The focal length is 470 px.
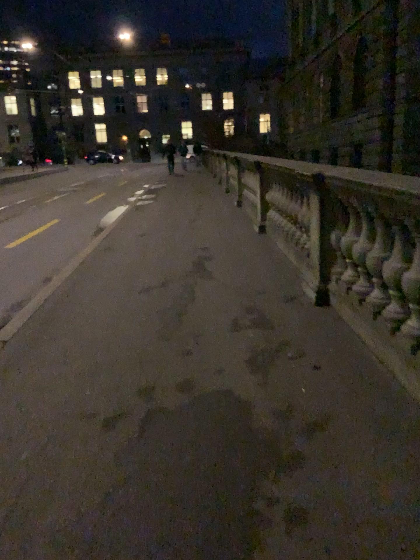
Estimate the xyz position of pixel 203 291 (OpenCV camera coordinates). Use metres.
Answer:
(-0.05, 0.16, 4.45)

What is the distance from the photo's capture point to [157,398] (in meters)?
2.62

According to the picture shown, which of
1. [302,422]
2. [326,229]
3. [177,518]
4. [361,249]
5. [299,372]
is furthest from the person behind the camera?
[326,229]

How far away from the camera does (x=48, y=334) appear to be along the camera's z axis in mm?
3682

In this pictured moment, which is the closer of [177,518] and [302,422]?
[177,518]

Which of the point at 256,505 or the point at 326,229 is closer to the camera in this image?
the point at 256,505

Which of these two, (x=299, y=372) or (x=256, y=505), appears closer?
(x=256, y=505)

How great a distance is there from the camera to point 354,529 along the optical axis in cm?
164

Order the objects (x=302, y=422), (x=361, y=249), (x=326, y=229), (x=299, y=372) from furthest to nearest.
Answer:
(x=326, y=229) > (x=361, y=249) > (x=299, y=372) > (x=302, y=422)

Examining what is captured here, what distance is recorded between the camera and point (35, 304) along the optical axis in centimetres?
450

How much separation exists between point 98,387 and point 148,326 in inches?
38.3

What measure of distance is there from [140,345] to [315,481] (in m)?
1.76

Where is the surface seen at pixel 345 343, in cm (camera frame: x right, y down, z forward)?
(89, 45, 305)

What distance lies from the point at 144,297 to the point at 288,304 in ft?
4.52

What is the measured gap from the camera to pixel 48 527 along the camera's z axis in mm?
1748

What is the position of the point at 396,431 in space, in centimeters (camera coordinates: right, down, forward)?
(85, 72, 214)

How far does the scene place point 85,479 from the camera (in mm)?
2010

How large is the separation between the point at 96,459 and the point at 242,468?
0.67 meters

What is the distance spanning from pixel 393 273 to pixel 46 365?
229cm

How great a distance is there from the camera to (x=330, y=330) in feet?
10.7

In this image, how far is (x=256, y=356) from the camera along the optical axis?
3008 mm

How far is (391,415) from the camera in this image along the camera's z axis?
7.40 feet

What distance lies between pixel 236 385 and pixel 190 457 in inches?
25.8
